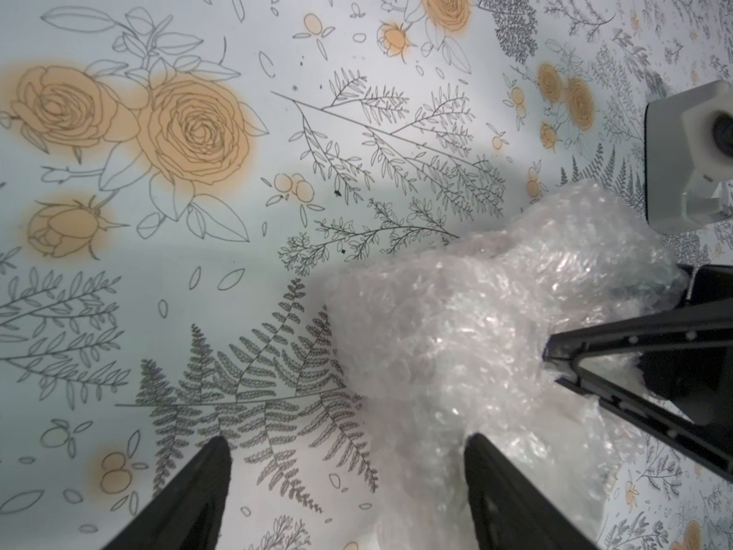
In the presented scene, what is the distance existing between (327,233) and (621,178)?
0.950ft

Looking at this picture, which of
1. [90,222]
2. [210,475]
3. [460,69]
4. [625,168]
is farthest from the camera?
[625,168]

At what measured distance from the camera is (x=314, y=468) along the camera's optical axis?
0.14 meters

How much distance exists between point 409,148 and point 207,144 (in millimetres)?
103

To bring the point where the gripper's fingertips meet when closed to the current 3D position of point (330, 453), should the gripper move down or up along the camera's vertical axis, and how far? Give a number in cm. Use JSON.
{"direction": "down", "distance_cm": 2.7}

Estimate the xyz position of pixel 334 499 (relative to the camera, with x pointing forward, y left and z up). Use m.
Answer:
(0.142, 0.015, -0.097)

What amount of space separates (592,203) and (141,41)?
0.20m

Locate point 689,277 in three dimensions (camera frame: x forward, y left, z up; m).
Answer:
(0.157, -0.151, -0.001)

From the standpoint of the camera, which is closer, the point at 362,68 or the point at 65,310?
the point at 65,310

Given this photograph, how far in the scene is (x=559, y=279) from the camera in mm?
139

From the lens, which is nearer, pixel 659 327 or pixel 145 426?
pixel 145 426

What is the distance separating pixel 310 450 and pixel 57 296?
0.11m

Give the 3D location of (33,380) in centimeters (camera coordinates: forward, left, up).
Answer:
(9.1, 10.7, -3.2)

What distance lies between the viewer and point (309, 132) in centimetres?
14.2

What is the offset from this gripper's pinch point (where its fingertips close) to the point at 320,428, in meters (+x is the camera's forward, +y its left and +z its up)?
(0.044, 0.014, -0.015)

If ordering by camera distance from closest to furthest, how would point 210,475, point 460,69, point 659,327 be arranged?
point 210,475 < point 659,327 < point 460,69

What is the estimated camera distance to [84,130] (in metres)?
0.10

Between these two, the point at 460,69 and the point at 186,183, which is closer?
the point at 186,183

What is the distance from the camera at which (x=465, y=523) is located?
9.9cm

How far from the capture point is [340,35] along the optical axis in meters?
0.15

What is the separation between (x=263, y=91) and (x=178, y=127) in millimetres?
39

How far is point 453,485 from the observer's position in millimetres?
99

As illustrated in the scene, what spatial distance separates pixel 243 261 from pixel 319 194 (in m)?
0.04

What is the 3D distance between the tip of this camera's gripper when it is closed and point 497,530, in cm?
4.4

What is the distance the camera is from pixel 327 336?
0.469 ft

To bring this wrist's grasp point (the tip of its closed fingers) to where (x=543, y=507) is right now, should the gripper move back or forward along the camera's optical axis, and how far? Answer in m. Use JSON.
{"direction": "back", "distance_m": 0.025}

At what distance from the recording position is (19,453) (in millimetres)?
89
